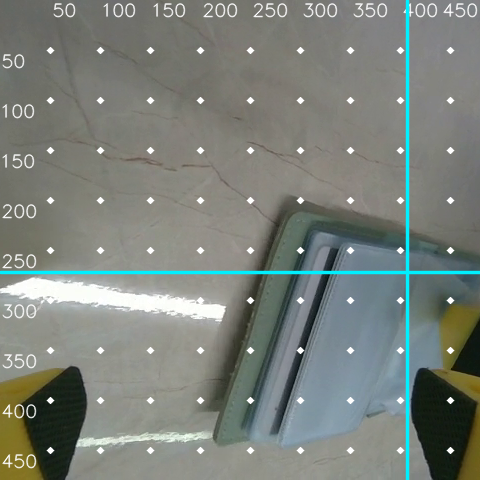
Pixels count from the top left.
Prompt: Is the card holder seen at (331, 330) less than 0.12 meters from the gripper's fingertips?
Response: Yep

